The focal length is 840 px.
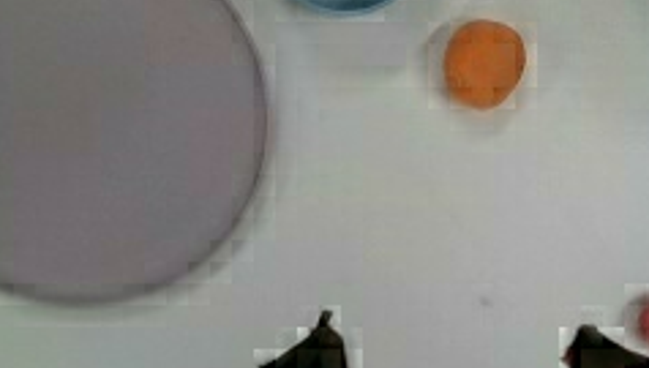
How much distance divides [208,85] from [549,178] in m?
0.236

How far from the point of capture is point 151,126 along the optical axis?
0.547m

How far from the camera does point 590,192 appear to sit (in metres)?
0.571

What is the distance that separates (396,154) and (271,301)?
131mm

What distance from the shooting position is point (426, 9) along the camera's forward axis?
0.577 meters

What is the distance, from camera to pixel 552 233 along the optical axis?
569 mm

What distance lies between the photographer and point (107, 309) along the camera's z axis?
1.834ft

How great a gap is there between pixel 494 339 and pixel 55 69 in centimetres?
33.8

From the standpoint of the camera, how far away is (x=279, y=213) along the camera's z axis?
56.6 cm

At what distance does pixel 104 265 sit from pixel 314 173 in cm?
15.2

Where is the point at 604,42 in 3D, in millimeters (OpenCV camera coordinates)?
(188, -96, 578)

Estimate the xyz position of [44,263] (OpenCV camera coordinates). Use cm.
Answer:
(-18.1, 5.1, 54.1)

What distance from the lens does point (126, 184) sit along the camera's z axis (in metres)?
0.546

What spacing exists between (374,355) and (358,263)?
0.063 m

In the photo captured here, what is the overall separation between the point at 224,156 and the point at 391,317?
0.154 meters

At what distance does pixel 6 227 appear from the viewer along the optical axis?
53.9 centimetres

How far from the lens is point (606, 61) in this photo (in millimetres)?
577

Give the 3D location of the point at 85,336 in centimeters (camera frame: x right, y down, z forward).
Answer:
(-16.0, 10.2, 55.8)
